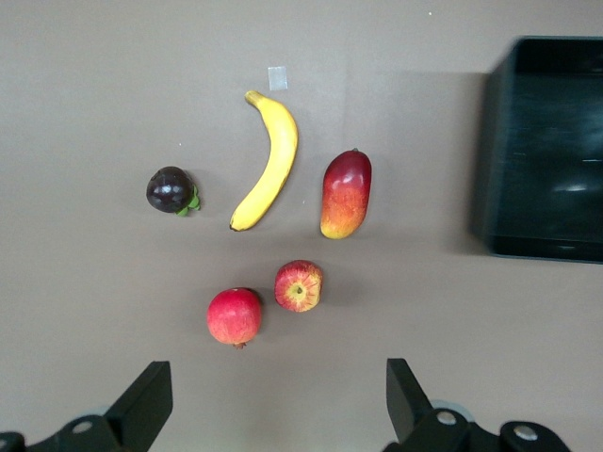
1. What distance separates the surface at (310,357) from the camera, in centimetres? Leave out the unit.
57.7
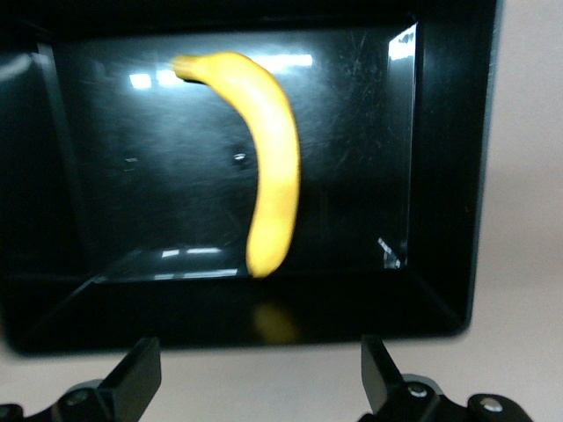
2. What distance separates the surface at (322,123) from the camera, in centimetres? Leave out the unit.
28.8
